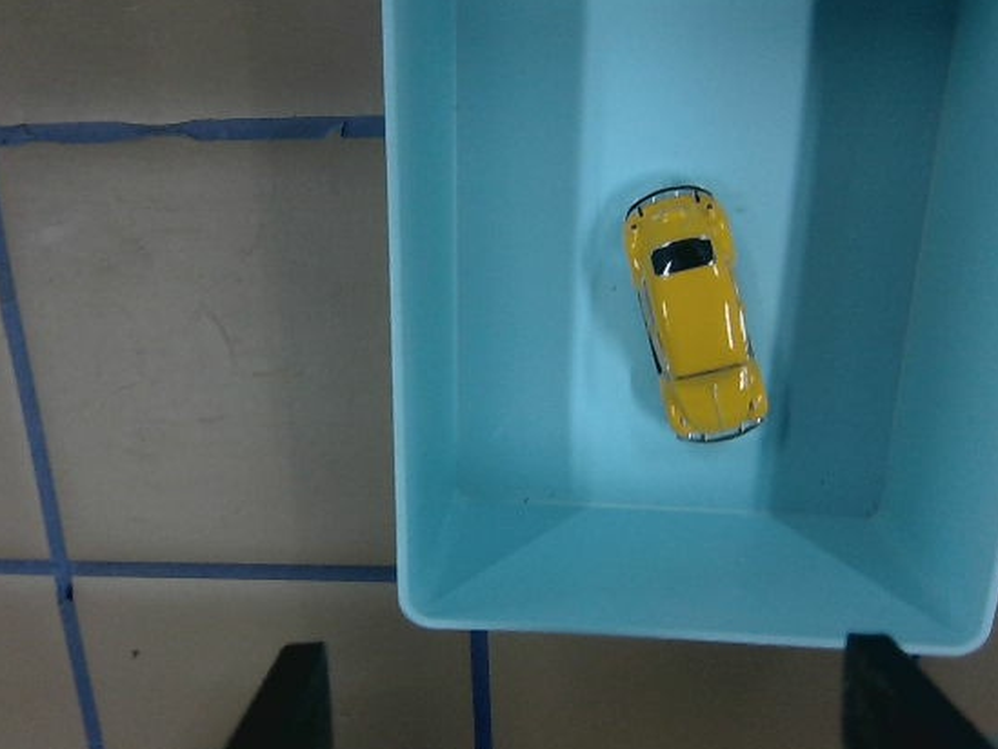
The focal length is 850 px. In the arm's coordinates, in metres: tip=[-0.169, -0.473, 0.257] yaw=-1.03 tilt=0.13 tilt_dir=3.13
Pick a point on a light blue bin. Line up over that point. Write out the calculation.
Light blue bin: pixel (871, 86)
Where the gripper would land: (579, 353)
Error right in the picture ≈ 0.129 m
Error up in the picture ≈ 0.121 m
Picture right, in the arm's axes = (cos(yaw), sin(yaw)) = (cos(-1.03), sin(-1.03)) = (0.515, -0.857)
Picture up, in the arm's axes = (-sin(yaw), cos(yaw)) = (0.857, 0.515)
Move = error right × picture right + error up × picture up = 0.129 × (0.515, -0.857) + 0.121 × (0.857, 0.515) = (0.170, -0.048) m
New position = tip + move = (-0.169, -0.473) + (0.170, -0.048) = (0.001, -0.521) m
Length of the move = √(0.170² + (-0.048)²) = 0.177 m
Lined up before the move (within 0.02 m)? 0.177 ≥ 0.02, so no
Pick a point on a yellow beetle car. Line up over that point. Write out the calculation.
Yellow beetle car: pixel (678, 237)
Where the gripper would land: (579, 353)
Error right in the picture ≈ 0.043 m
Error up in the picture ≈ 0.058 m
Picture right, in the arm's axes = (cos(yaw), sin(yaw)) = (cos(-1.03), sin(-1.03)) = (0.515, -0.857)
Picture up, in the arm's axes = (-sin(yaw), cos(yaw)) = (0.857, 0.515)
Move = error right × picture right + error up × picture up = 0.043 × (0.515, -0.857) + 0.058 × (0.857, 0.515) = (0.072, -0.007) m
New position = tip + move = (-0.169, -0.473) + (0.072, -0.007) = (-0.097, -0.480) m
Length of the move = √(0.072² + (-0.007)²) = 0.072 m
Lined up before the move (within 0.02 m)? 0.072 ≥ 0.02, so no
